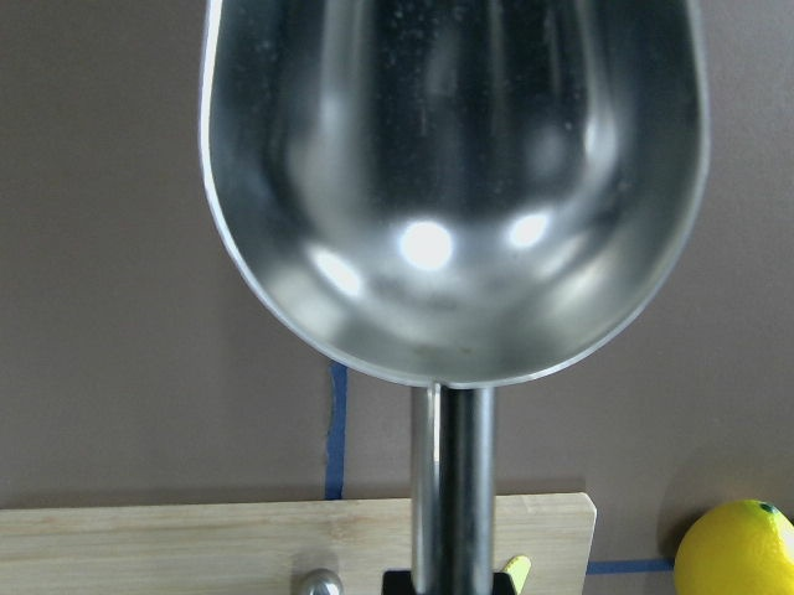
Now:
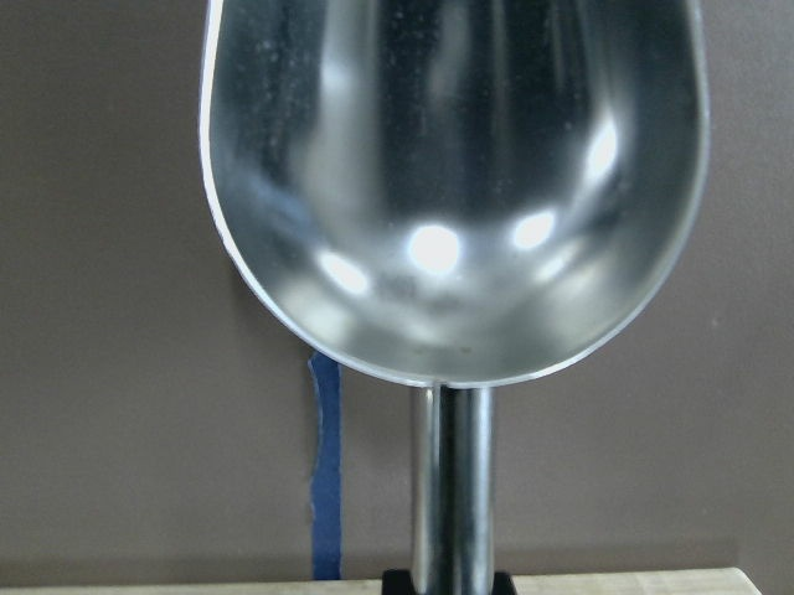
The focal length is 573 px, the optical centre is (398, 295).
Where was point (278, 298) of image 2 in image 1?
moved
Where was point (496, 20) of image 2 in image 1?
moved
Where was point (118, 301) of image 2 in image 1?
[229, 334]
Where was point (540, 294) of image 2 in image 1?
moved
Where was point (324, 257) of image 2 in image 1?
moved
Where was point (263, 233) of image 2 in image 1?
moved
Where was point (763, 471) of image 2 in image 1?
[591, 431]
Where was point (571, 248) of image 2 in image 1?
moved
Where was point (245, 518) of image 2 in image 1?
[292, 456]
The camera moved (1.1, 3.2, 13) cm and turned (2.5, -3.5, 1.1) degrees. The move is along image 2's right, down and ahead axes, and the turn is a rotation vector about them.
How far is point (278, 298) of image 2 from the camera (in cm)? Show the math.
Same point in image 1: it moved, so can't triangulate
Depth by eye ≈ 11.4 cm
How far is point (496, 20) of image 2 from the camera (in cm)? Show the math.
Same point in image 1: it moved, so can't triangulate
Depth by eye ≈ 13.1 cm
